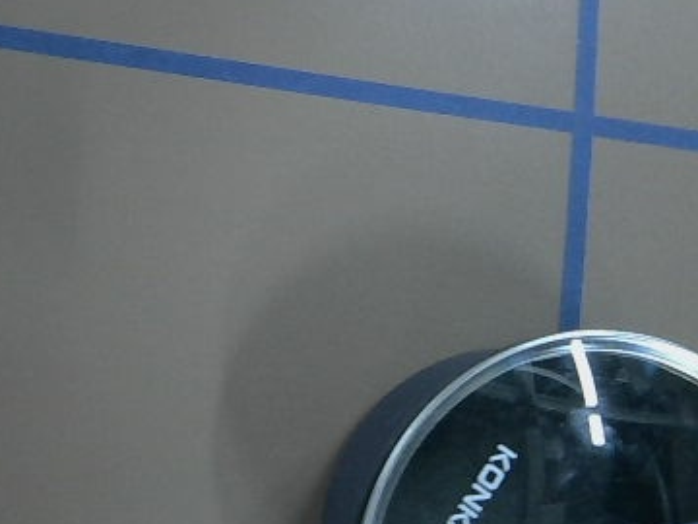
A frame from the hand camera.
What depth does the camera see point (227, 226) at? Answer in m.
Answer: about 0.385 metres
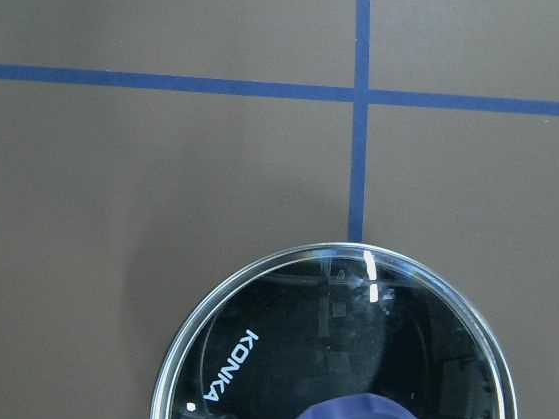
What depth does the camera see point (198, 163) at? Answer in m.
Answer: about 0.314 metres
